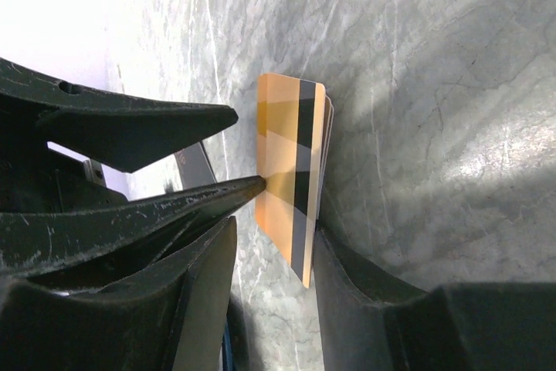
For the fingertips to be even with the orange-gold card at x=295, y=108, the arm must advance 0.033 m.
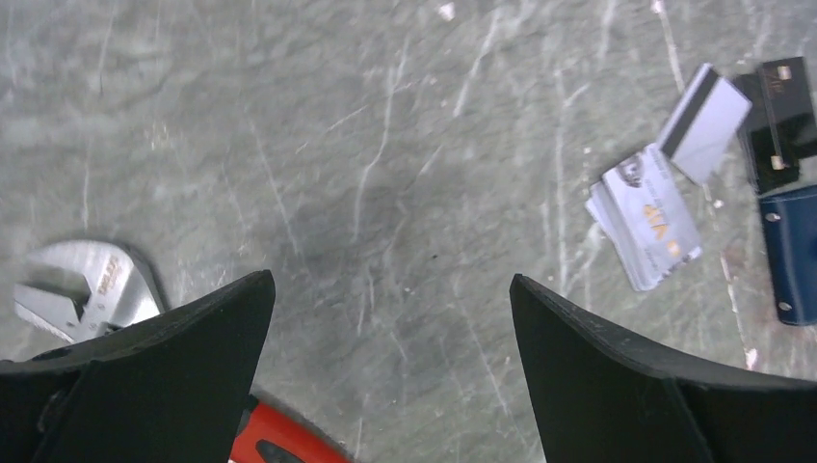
For the fingertips to be even with the card holder at x=787, y=207, the arm must advance 0.145 m.
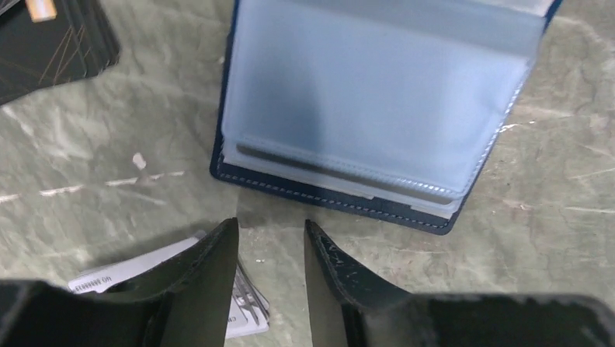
For the fingertips to be even with the card holder at x=373, y=85, the arm must advance 0.016 m.
